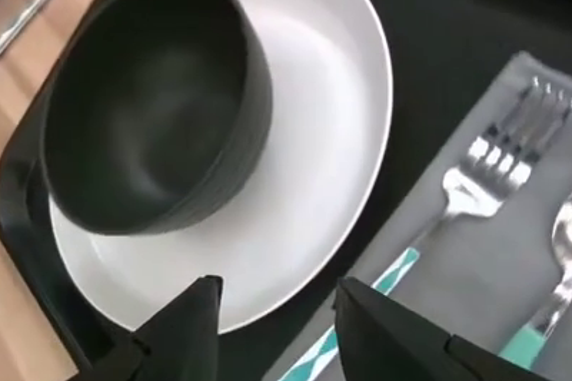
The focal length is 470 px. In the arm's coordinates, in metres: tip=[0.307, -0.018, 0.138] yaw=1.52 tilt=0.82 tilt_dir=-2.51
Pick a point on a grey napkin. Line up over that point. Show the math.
Grey napkin: at (478, 284)
Where the gripper would land: (428, 319)
Offset right in the image ≈ 0.023 m
Offset up in the image ≈ 0.015 m
Image right, in the arm's axes = (cos(yaw), sin(yaw)) = (cos(1.52), sin(1.52)) = (0.051, 0.999)
Image up, in the arm's axes = (-sin(yaw), cos(yaw)) = (-0.999, 0.051)
Move = offset right × image right + offset up × image up = 0.023 × (0.051, 0.999) + 0.015 × (-0.999, 0.051) = (-0.014, 0.024) m
Target = tip + move = (0.307, -0.018) + (-0.014, 0.024) = (0.293, 0.006) m
Length of the move = √((-0.014)² + 0.024²) = 0.028 m
Lined up to begin with (within 0.02 m)? 0.028 ≥ 0.02, so no
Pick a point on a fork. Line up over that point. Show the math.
Fork: at (491, 174)
Where the gripper would land: (428, 319)
Offset right in the image ≈ 0.035 m
Offset up in the image ≈ 0.068 m
Image right, in the arm's axes = (cos(yaw), sin(yaw)) = (cos(1.52), sin(1.52)) = (0.051, 0.999)
Image up, in the arm's axes = (-sin(yaw), cos(yaw)) = (-0.999, 0.051)
Move = offset right × image right + offset up × image up = 0.035 × (0.051, 0.999) + 0.068 × (-0.999, 0.051) = (-0.066, 0.038) m
Target = tip + move = (0.307, -0.018) + (-0.066, 0.038) = (0.241, 0.020) m
Length of the move = √((-0.066)² + 0.038²) = 0.076 m
Lined up to begin with (within 0.02 m)? 0.076 ≥ 0.02, so no
